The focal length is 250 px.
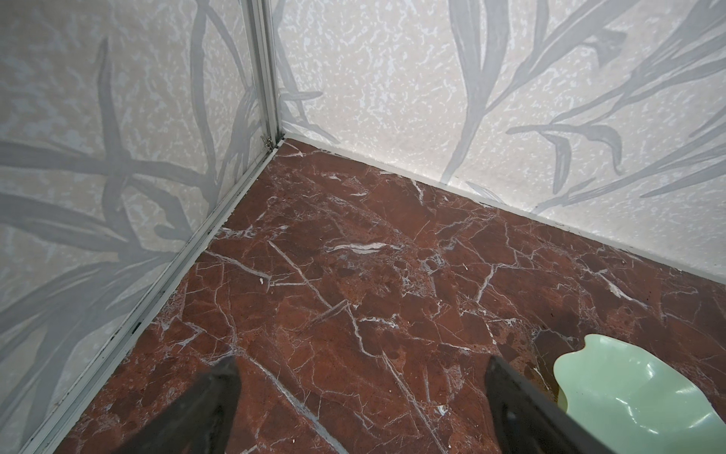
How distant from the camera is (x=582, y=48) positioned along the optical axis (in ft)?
1.143

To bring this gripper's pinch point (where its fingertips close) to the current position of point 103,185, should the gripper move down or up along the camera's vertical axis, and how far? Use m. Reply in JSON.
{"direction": "up", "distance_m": 0.092}

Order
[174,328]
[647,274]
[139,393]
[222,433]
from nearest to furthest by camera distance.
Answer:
[222,433] < [139,393] < [174,328] < [647,274]

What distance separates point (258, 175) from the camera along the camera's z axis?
0.468m

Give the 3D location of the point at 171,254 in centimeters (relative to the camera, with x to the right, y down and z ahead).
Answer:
(-30.0, 4.3, 40.1)

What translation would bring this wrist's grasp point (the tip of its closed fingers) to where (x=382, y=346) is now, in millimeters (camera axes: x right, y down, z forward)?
(28, 99, 245)

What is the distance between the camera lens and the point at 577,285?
1.459 ft

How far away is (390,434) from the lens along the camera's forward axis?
289 millimetres

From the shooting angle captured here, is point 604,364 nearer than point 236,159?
Yes

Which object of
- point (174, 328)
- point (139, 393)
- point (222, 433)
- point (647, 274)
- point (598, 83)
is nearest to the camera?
point (222, 433)

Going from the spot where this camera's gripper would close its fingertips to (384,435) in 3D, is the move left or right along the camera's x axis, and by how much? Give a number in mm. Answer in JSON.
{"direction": "right", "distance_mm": 27}

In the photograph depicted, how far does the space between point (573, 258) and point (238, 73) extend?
67.6 centimetres

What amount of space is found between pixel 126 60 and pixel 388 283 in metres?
0.397

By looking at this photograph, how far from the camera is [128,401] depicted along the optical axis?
10.60 inches

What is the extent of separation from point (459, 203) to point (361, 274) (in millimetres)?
254

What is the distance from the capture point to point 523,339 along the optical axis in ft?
1.232

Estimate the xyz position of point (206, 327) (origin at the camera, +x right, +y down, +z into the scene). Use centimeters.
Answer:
(-19.4, 11.9, 31.8)

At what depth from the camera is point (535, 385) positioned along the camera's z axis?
34.2cm

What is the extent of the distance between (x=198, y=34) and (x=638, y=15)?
1.827ft

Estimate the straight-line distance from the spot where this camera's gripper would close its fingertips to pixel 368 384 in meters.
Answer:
0.255

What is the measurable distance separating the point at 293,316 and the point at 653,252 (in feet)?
2.437

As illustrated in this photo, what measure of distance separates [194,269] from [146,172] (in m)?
0.131

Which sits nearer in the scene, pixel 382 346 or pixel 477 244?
pixel 382 346

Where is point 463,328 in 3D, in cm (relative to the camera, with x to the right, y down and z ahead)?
(14.9, 13.9, 37.0)

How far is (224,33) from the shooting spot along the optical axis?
1.229 feet

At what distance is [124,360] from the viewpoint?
0.287 metres

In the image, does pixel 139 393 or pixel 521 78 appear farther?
pixel 521 78
